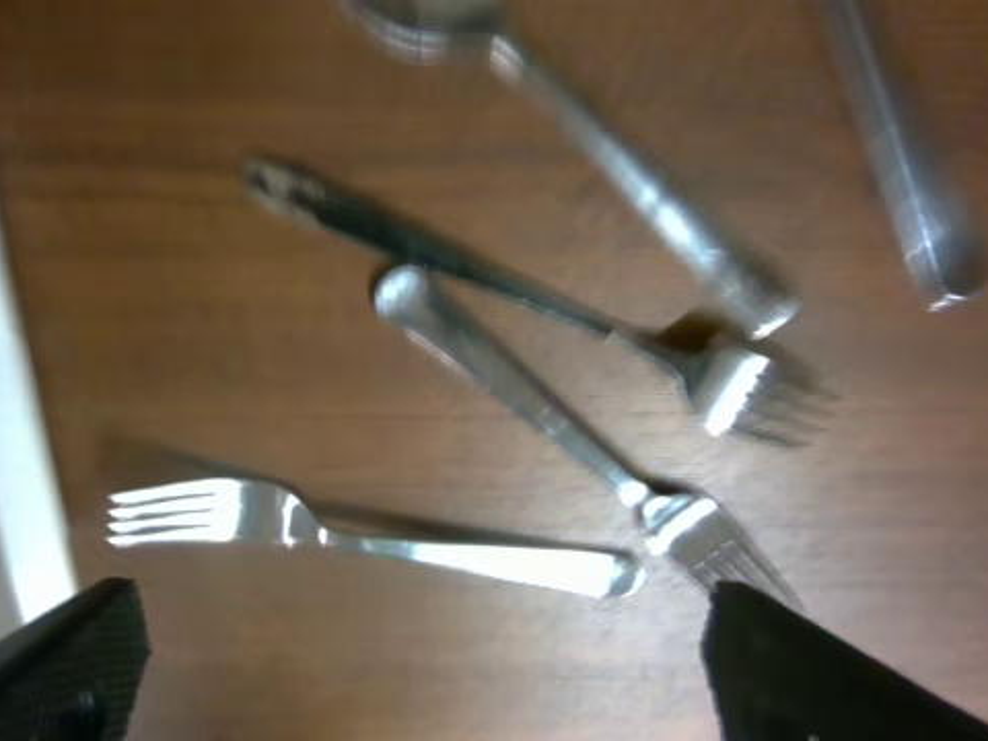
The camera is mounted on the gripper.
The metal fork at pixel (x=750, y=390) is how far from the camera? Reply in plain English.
The camera is 226mm from the metal fork at pixel (x=750, y=390).

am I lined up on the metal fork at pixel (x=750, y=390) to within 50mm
No

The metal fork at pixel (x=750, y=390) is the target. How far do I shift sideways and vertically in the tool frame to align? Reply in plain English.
To center the metal fork at pixel (x=750, y=390) on the tool axis, the gripper moves 112mm to the right and 29mm down.

